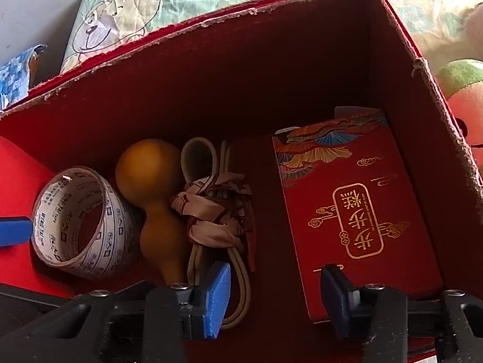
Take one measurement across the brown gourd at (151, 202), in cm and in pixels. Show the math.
Real span ≈ 9.7 cm
Edges: (145, 139), (158, 268)
Apparent span = √((158 − 145)² + (268 − 139)²) = 130 px
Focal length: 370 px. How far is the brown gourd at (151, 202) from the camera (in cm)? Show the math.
Depth = focal length × real span ÷ apparent span = 370 × 9.7 ÷ 130 = 27.6 cm
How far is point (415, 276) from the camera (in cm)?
19.9
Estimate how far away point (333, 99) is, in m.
0.284
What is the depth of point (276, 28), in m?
0.213
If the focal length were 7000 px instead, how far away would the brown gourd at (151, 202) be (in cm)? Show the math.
Depth = focal length × real span ÷ apparent span = 7000 × 9.7 ÷ 130 = 522.3 cm
